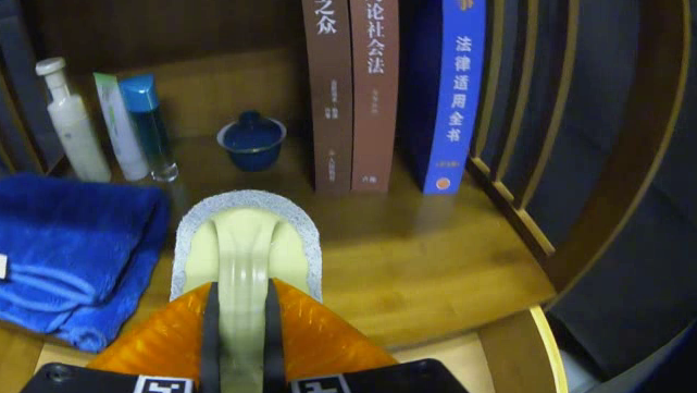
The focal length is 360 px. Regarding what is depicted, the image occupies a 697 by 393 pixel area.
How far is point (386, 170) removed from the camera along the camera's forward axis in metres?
0.35

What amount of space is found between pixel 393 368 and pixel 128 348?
71mm

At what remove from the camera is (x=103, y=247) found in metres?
0.21

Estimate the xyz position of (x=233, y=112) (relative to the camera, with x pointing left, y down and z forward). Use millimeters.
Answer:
(152, -128, 443)

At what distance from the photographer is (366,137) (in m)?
0.32

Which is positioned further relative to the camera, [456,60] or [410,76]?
[410,76]

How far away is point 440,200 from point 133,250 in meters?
0.29

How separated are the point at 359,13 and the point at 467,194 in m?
0.23

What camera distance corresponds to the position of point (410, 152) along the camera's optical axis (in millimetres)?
387

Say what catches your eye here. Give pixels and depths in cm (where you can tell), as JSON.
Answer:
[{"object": "white pump bottle", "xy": [73, 124], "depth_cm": 28.8}, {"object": "wooden table", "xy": [432, 270], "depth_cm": 28.5}, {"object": "folded blue towel", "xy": [51, 255], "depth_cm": 19.1}, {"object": "pale green brush", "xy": [247, 247]}, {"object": "small dark blue lidded cup", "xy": [251, 140], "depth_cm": 35.2}, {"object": "blue-capped bottle", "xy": [149, 129], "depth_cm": 31.6}]

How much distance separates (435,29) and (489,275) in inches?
9.07

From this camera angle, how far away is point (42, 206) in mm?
222

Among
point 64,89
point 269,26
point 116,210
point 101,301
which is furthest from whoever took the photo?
point 269,26

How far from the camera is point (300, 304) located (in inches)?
4.87

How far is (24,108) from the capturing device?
11.12 inches

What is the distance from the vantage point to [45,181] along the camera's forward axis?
240 mm

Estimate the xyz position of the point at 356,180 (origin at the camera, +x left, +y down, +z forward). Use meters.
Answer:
(-0.008, -0.018, 0.356)

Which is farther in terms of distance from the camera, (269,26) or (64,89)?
(269,26)
